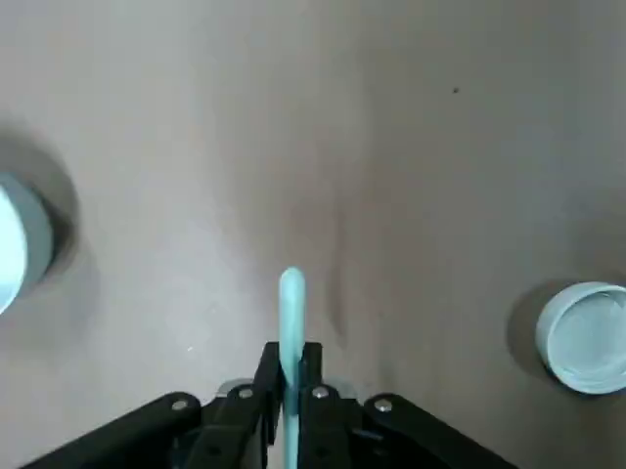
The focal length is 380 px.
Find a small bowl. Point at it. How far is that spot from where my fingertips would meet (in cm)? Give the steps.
Where the fingertips would meet: at (294, 362), depth ≈ 15.6 cm
Small bowl: at (581, 324), depth ≈ 28.7 cm
Forward = object depth − fingertip depth = 28.7 − 15.6 = 13.1 cm
Right of the fingertips ≈ 21.2 cm
Down from the fingertips ≈ 1.4 cm
Distance = √(forward² + right² + down²) = √(13.1² + 21.2² + 1.4²) = 25.0 cm
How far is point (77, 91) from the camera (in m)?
0.262
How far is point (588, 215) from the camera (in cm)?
27.9
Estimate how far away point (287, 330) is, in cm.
14.1
